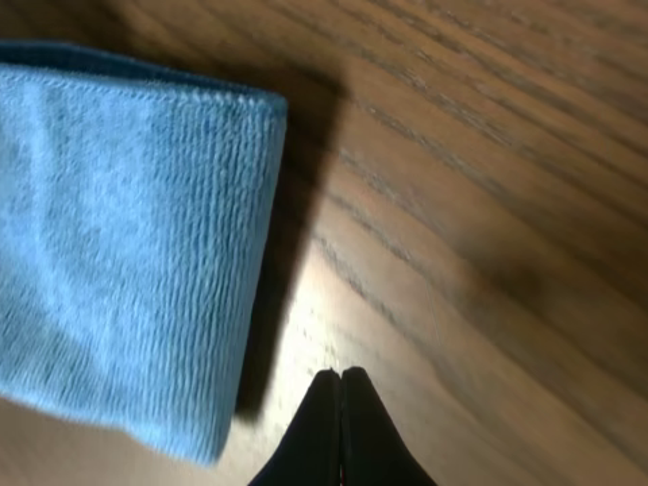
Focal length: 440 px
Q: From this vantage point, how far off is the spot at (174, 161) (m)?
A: About 0.121m.
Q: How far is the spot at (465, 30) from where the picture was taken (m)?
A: About 0.113m.
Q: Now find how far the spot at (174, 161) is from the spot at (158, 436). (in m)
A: About 0.087m.
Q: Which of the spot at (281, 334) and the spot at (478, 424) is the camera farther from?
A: The spot at (281, 334).
